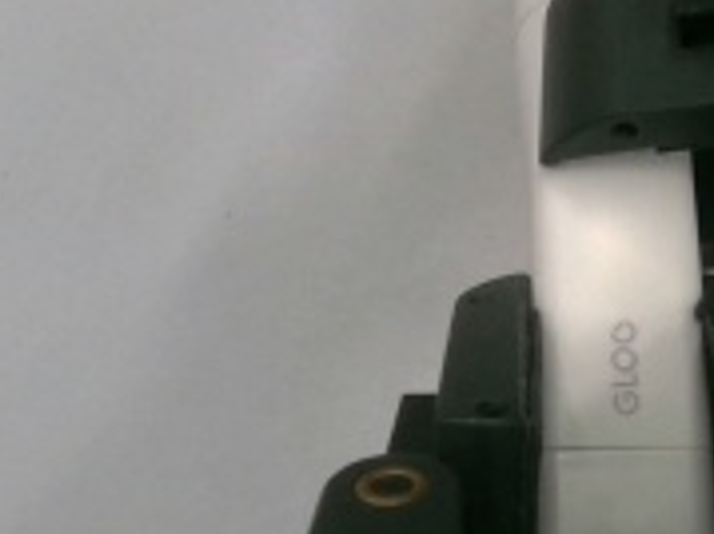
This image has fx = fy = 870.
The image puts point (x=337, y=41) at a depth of 21.9 cm.
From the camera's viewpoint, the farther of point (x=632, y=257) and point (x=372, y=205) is point (x=372, y=205).
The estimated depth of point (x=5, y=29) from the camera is 23.1 cm.
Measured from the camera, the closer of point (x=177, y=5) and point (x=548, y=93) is point (x=548, y=93).
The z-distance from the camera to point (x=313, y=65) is 21.8 cm.
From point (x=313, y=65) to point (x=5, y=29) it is 7.5 cm.
